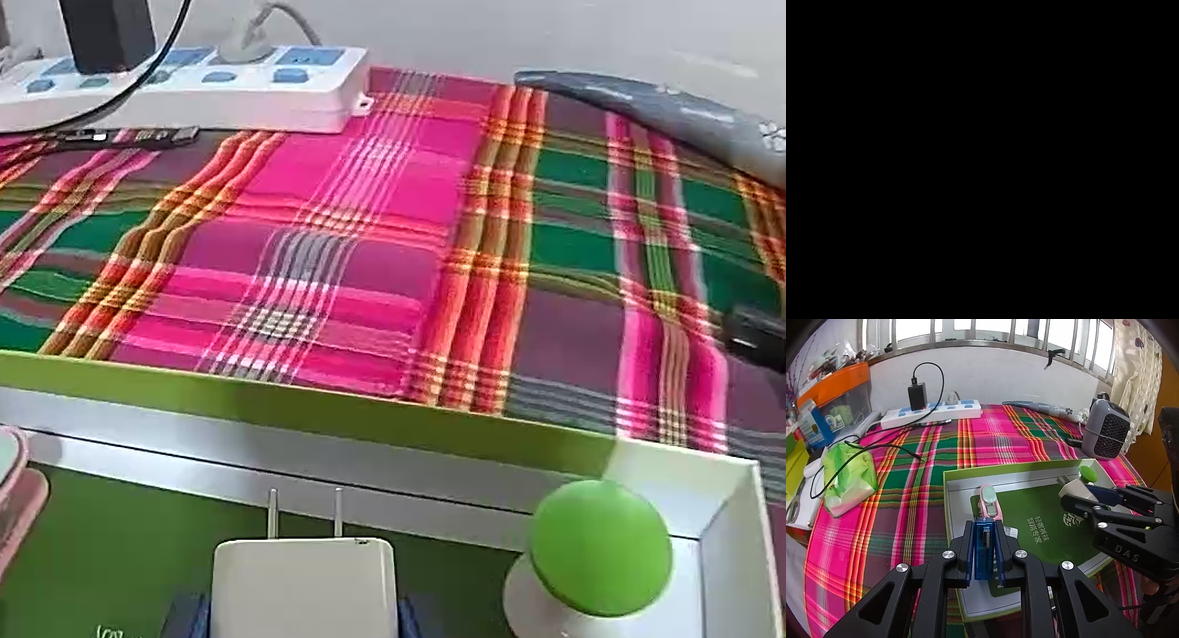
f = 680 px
In the actual world, the spot at pixel [244, 472] is how far from the plaid tabletop at [336, 255]?
a: 19.8 centimetres
b: 5.1 centimetres
c: 39.0 centimetres
d: 10.1 centimetres

d: 10.1 centimetres

What is the distance between the camera and the green-capped white knob at [588, 572]?
a: 26.0 centimetres
b: 107.6 centimetres
c: 52.9 centimetres
d: 12.8 centimetres

d: 12.8 centimetres

What's the distance to the plaid tabletop at [336, 255] from the camera position?
a: 25.1 centimetres
b: 89.3 centimetres
c: 58.5 centimetres
d: 38.4 centimetres

a: 25.1 centimetres

Checking: how far is the spot at pixel [202, 389] from my camera right now?
a: 8.1 centimetres
b: 32.4 centimetres
c: 64.8 centimetres
d: 16.2 centimetres

d: 16.2 centimetres

Depth reading at the green-lined tray at [258, 408]?
a: 16.3 centimetres
b: 24.4 centimetres
c: 36.4 centimetres

a: 16.3 centimetres

Give the depth of the spot at pixel [378, 57] relative to the camera.
a: 110.5 centimetres
b: 226.3 centimetres
c: 54.0 centimetres
d: 463.5 centimetres

c: 54.0 centimetres

